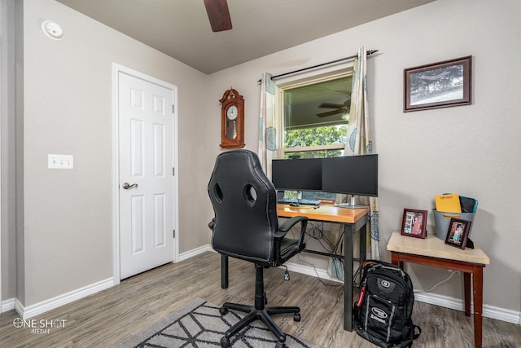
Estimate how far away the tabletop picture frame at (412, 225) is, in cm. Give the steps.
Edges: (414, 209), (414, 237)
True span ≈ 23.0 cm
Apparent span = 237 − 209 = 28 px
Focal length ≈ 230 px
Distance from the camera = focal length × true span ÷ apparent span = 230 × 23.0 ÷ 28 = 188.9 cm
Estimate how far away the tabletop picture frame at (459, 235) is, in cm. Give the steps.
Edges: (461, 219), (454, 246)
True span ≈ 20.1 cm
Apparent span = √((461 − 454)² + (246 − 219)²) = 28 px
Distance from the camera = focal length × true span ÷ apparent span = 230 × 20.1 ÷ 28 = 165.1 cm
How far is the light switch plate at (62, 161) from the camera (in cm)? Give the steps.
Edges: (47, 161), (73, 161)
True span ≈ 22.4 cm
Apparent span = 73 − 47 = 26 px
Distance from the camera = focal length × true span ÷ apparent span = 230 × 22.4 ÷ 26 = 198.2 cm
